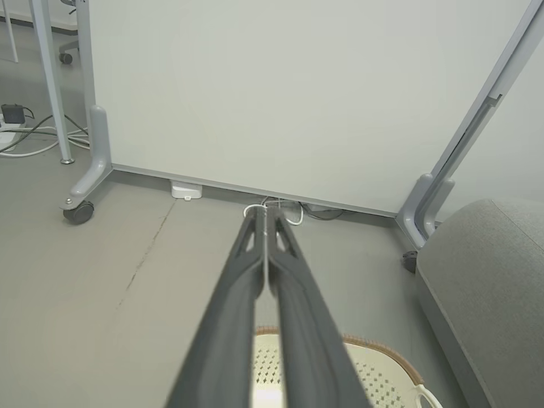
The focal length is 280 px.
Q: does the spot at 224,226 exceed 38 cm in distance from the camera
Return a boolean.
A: True
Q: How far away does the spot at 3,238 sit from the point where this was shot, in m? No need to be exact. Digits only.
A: 0.62
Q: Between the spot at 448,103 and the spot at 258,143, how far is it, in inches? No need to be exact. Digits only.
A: 20
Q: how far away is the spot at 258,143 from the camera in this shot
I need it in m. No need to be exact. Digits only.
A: 0.78
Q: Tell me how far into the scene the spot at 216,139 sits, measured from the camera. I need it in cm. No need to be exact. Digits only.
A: 77
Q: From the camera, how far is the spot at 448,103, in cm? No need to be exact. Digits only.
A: 71
